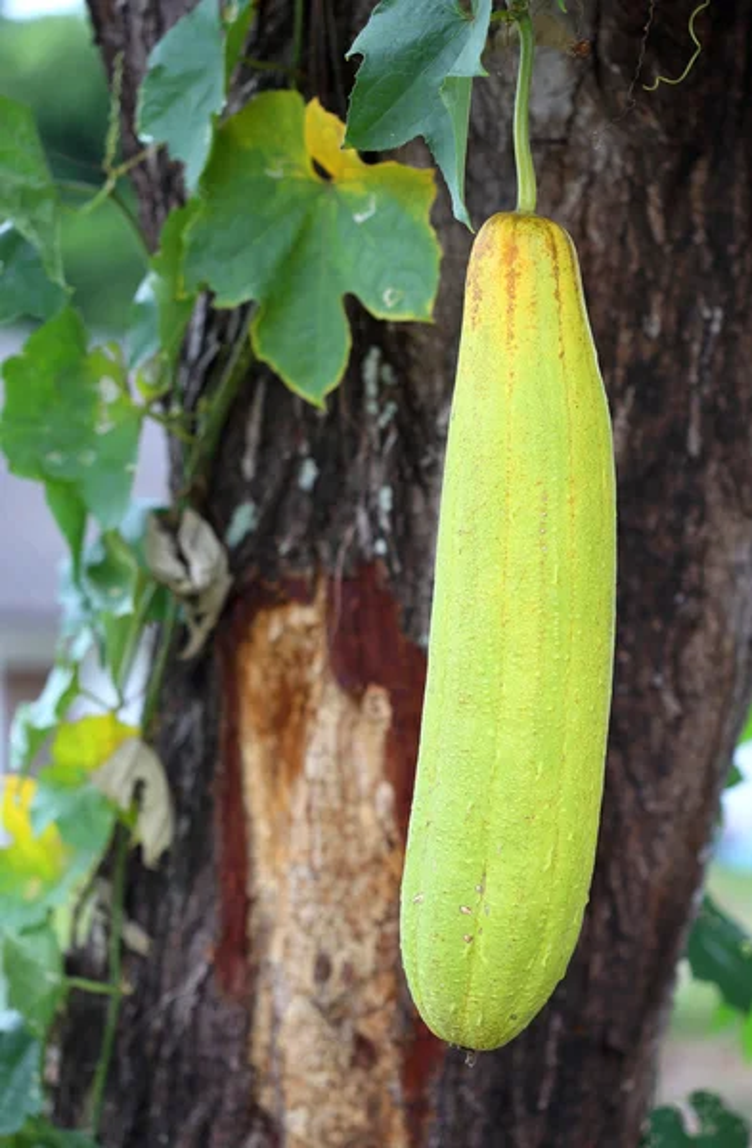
true width of the large green leaf near (309, 238) = 119 mm.
the large green leaf near (309, 238) camera range = 995 mm.
